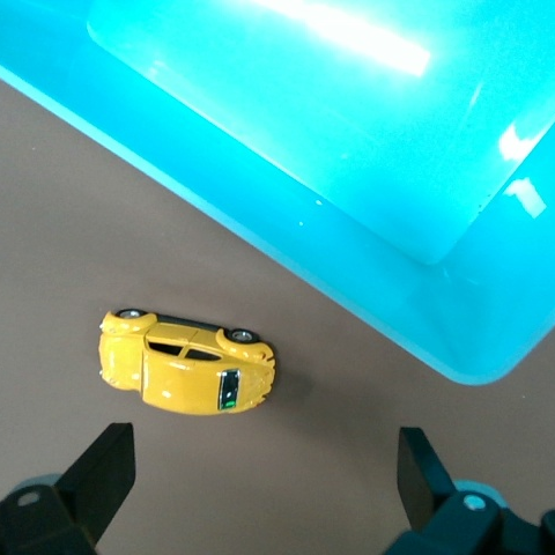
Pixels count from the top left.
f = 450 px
Say how far the bin at <268, 220> is from the car at <185, 361>. (in cm) Round it. -> 11 centimeters
How long is it, the car at <185, 361> (cm)? Round it. -> 11 centimeters
Tell me: the car at <185, 361> or the bin at <268, 220>, which is nearer the camera? -> The bin
How much jaw opening does the car at <185, 361> require (cm)? Round it. -> 5 centimeters
